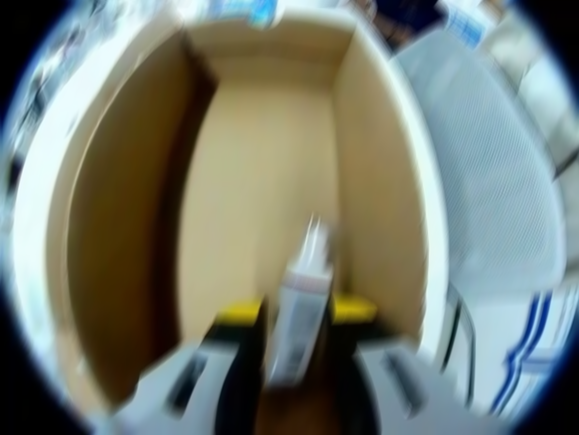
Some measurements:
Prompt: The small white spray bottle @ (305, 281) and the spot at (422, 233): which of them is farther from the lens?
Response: the small white spray bottle @ (305, 281)

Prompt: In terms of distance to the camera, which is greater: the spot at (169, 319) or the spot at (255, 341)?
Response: the spot at (169, 319)

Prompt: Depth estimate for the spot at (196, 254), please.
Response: around 12.6 cm

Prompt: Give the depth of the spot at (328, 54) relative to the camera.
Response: around 13.0 cm

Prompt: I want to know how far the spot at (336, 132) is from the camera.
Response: around 16.4 cm

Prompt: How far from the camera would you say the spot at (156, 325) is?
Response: around 10.0 cm

